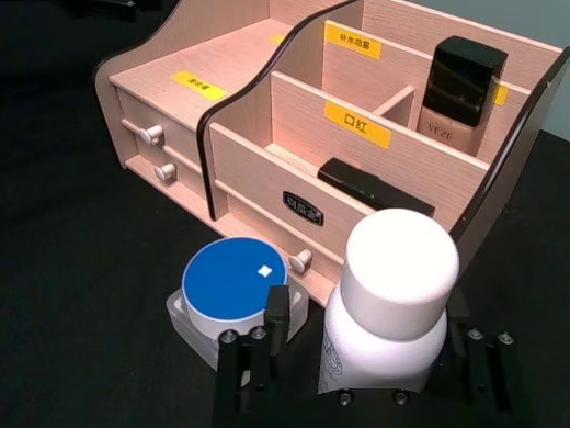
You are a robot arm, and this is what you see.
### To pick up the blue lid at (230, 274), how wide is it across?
2.1in.

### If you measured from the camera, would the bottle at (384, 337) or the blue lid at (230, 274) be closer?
The bottle.

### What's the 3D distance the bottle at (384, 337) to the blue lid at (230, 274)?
4.6in.

